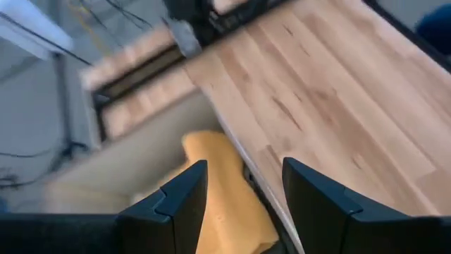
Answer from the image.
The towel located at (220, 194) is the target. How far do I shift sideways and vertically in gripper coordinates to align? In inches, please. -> Move 0.8 in left and 4.4 in down.
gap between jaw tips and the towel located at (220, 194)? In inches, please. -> About 6.9 in from the towel located at (220, 194).
